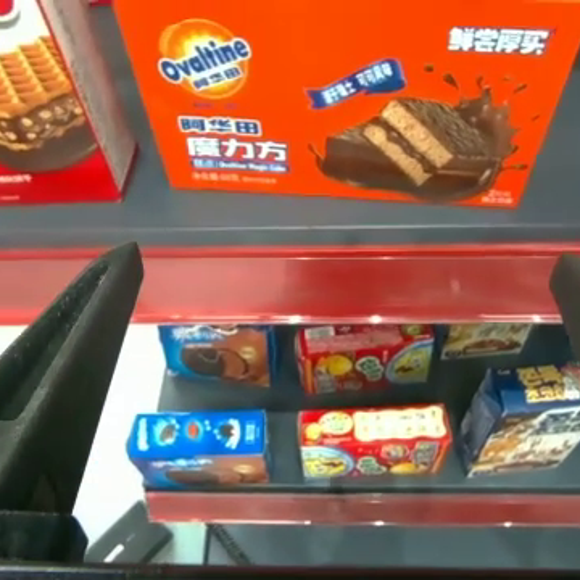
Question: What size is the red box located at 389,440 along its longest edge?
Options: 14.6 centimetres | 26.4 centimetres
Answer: 14.6 centimetres

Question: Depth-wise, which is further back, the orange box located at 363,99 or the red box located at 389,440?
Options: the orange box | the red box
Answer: the red box

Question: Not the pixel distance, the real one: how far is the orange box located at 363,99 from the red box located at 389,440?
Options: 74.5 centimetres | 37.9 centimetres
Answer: 37.9 centimetres

